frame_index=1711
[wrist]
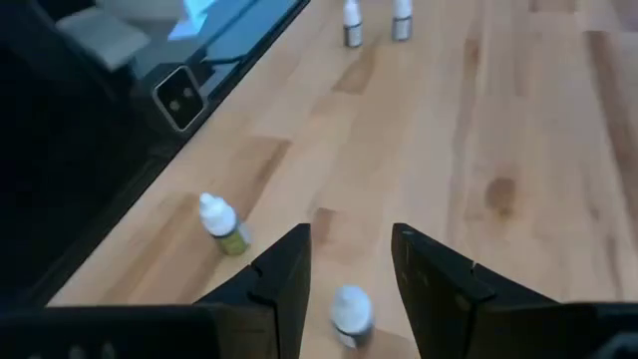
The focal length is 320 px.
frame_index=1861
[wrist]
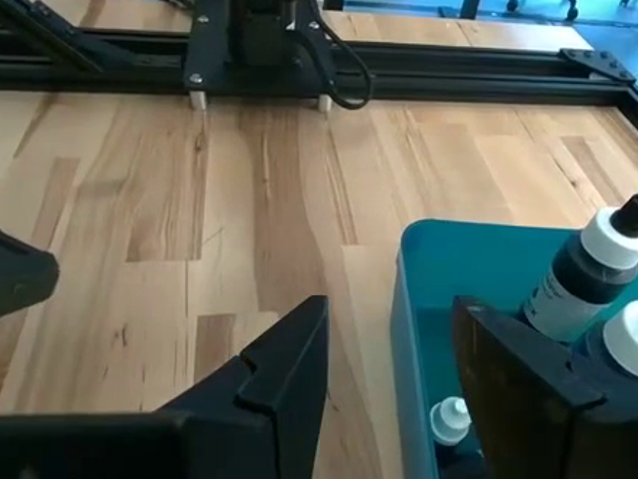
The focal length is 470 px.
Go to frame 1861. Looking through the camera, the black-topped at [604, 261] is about 20.3 cm away.
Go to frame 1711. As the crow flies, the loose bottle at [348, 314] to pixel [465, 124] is 18.6 cm.
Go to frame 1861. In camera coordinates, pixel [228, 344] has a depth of 25.6 cm.
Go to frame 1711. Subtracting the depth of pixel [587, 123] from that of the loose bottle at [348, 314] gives -10.3 cm.
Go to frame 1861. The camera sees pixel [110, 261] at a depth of 28.5 cm.
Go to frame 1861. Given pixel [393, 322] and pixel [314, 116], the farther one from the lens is pixel [314, 116].
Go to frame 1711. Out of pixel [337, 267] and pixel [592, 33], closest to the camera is pixel [337, 267].
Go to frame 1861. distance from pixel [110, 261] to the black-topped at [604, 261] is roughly 26.4 cm
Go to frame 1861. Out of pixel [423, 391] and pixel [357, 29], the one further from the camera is pixel [357, 29].
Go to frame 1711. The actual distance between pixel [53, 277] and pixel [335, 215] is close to 19.4 cm.
